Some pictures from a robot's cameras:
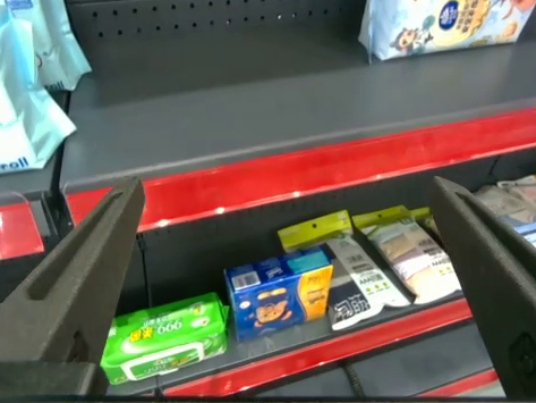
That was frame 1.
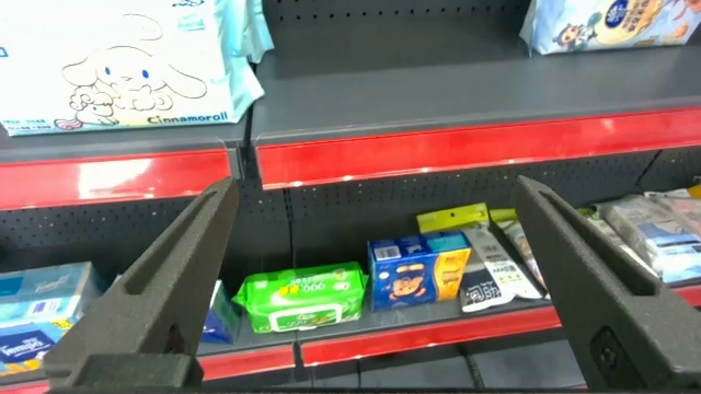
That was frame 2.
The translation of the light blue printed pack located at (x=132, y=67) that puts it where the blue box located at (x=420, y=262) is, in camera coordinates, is 29.1 cm to the right, 20.9 cm down and 27.1 cm forward.
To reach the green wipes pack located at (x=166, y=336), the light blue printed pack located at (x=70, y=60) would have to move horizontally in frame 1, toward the right.
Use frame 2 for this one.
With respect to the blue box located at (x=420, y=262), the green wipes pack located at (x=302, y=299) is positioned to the left in the frame.
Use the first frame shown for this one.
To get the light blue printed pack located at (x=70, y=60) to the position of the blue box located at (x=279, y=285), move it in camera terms 23.8 cm to the right, 27.9 cm down and 13.6 cm forward.
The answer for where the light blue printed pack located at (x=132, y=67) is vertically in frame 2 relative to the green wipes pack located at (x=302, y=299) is up.
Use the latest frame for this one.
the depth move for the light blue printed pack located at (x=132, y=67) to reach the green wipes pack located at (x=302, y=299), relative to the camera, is farther
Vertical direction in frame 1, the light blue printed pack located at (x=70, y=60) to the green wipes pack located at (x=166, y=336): down.
